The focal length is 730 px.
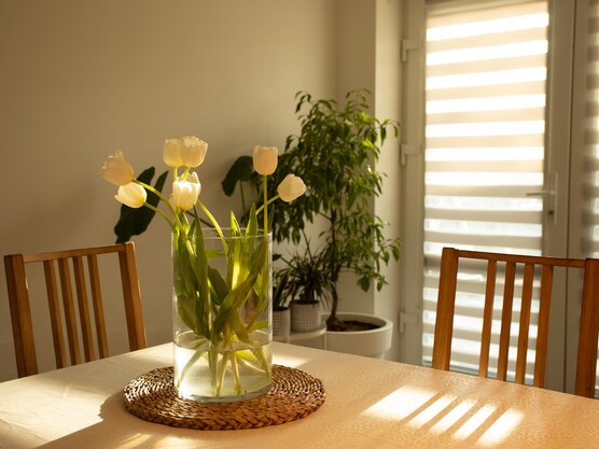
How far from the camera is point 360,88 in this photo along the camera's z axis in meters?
4.19

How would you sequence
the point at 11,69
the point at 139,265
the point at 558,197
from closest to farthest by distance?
the point at 11,69 → the point at 139,265 → the point at 558,197

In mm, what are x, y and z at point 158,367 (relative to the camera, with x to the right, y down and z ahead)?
(-350, 357, 1811)

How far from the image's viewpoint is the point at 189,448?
1282 mm

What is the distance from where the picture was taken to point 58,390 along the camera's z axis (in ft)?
5.29

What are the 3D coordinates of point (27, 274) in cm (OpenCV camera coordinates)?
(-104, 19, 277)

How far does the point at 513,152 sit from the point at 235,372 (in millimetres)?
2915

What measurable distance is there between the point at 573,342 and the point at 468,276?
2.23ft

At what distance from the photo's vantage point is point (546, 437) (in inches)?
52.5

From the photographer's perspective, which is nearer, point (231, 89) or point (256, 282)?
point (256, 282)

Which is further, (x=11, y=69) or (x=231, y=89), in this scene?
(x=231, y=89)

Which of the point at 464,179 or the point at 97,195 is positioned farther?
the point at 464,179

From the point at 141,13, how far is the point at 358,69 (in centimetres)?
147

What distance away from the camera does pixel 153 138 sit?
321 cm

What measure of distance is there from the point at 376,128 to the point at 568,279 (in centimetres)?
132

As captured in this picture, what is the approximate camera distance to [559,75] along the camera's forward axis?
378 cm

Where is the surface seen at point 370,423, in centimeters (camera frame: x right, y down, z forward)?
(13, 38, 140)

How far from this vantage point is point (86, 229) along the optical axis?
297 centimetres

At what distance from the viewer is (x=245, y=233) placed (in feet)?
5.10

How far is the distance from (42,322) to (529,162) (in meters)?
2.60

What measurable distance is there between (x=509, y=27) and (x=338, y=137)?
121cm

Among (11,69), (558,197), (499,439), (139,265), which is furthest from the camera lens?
(558,197)

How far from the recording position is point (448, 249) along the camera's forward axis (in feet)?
6.70
